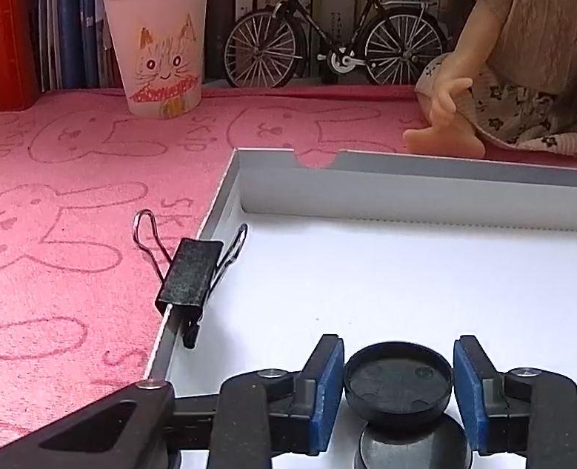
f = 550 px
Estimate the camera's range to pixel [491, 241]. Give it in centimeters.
24.7 cm

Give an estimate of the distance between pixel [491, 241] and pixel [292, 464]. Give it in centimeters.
14.7 cm

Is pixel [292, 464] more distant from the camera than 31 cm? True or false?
False

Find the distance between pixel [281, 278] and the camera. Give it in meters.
0.226 m

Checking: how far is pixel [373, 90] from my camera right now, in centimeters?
39.2 cm

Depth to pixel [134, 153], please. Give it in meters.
0.326 m

